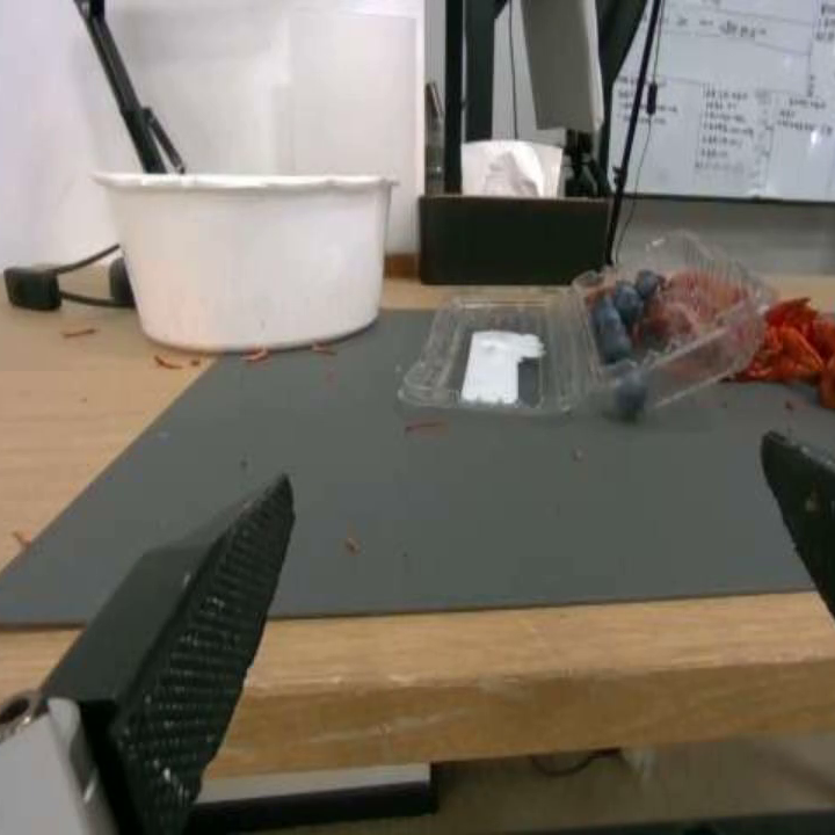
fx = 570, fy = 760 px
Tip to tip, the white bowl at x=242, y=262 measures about 0.185 m.
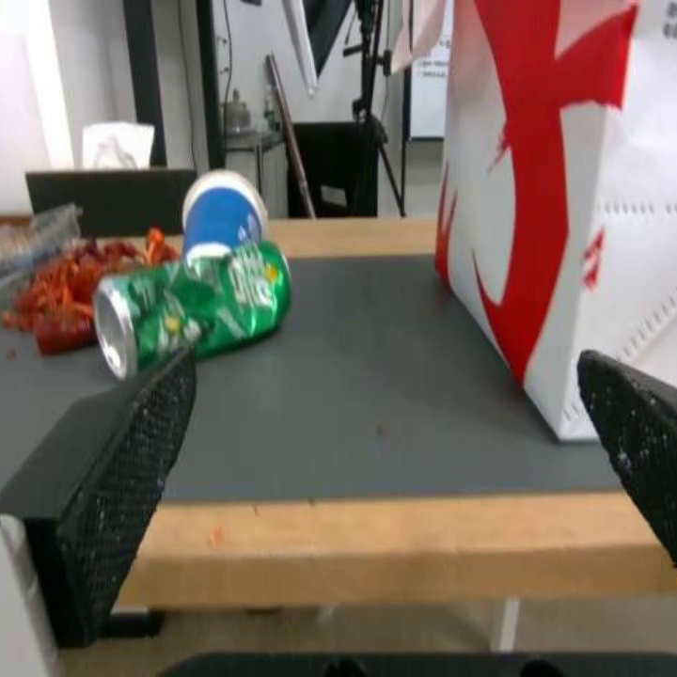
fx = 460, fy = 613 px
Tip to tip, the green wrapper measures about 0.147 m.
